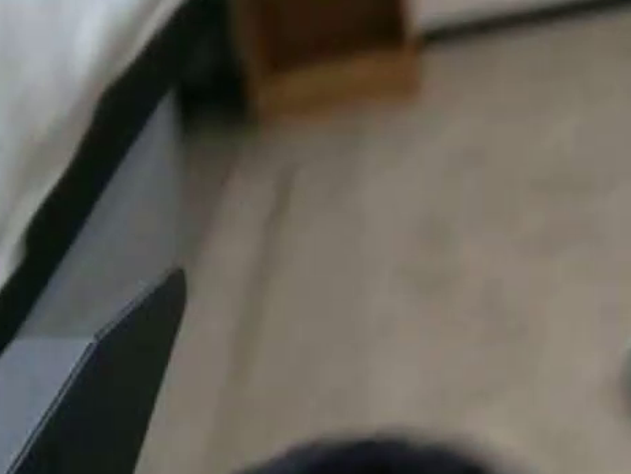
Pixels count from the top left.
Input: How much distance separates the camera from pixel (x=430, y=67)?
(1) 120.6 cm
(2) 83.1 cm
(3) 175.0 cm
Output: (3)
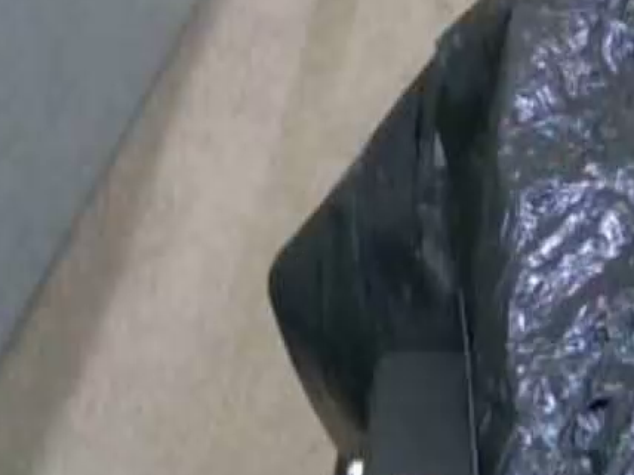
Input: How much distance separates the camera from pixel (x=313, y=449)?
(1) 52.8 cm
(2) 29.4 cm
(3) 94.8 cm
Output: (1)
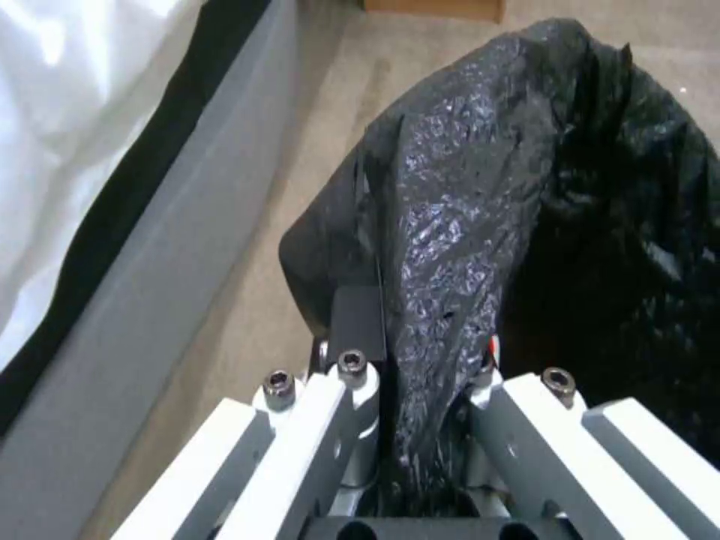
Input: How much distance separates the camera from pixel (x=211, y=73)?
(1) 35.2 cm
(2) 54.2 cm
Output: (2)
